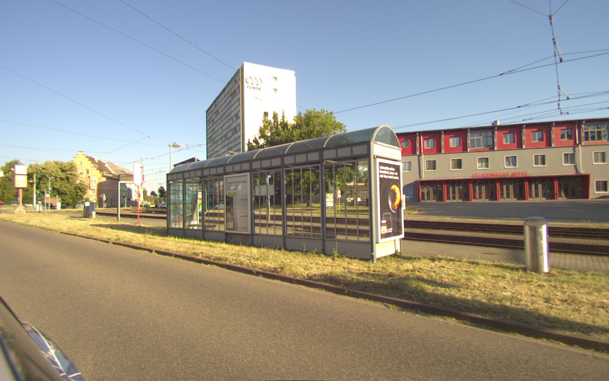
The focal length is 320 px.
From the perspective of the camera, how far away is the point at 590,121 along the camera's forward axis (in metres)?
48.6

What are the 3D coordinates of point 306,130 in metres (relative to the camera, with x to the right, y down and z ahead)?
(1.12, -8.85, 48.79)

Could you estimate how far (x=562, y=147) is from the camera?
4899cm

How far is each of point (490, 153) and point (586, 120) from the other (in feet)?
46.2

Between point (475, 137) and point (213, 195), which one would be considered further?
point (475, 137)

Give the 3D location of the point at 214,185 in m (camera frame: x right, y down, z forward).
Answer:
(-3.01, -0.13, 11.17)

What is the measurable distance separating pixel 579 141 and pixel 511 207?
78.4ft

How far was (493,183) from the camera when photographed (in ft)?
169

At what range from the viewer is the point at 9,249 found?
9.31 meters

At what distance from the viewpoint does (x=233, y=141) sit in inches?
3073

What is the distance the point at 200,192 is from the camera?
11.6 meters

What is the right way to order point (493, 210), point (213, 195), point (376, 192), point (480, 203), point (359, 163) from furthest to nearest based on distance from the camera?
point (480, 203), point (493, 210), point (213, 195), point (359, 163), point (376, 192)

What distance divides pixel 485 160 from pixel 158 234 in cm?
5346

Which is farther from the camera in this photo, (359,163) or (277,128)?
(277,128)

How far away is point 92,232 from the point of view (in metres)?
14.1

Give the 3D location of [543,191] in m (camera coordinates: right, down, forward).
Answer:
(39.40, 0.38, 51.10)

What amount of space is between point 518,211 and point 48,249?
39.3m

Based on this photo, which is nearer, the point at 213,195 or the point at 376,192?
the point at 376,192

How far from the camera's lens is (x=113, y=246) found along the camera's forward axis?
31.4ft

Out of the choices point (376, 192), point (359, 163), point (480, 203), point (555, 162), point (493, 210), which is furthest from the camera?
point (555, 162)

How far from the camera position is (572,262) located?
696 cm

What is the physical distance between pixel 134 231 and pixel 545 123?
59.8 meters

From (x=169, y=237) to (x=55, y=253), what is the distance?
3.61 metres
